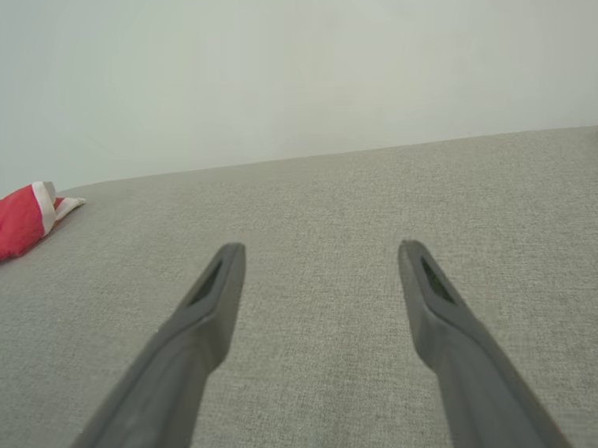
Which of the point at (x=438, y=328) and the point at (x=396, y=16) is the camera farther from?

the point at (x=396, y=16)

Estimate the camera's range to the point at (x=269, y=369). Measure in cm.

about 20.7 cm

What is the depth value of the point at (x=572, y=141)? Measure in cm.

about 33.3 cm

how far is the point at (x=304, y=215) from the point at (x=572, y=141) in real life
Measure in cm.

about 25.7 cm

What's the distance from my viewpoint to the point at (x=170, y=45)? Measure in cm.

about 62.5 cm

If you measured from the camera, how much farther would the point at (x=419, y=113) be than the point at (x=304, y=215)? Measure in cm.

about 22.9 cm

